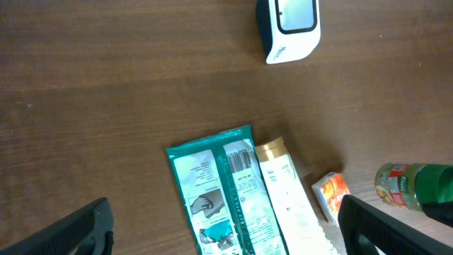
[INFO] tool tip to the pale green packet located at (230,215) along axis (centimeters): 18.6
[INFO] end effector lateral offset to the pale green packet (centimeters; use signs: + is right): +0.4
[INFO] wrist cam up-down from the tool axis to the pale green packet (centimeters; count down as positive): +20.4
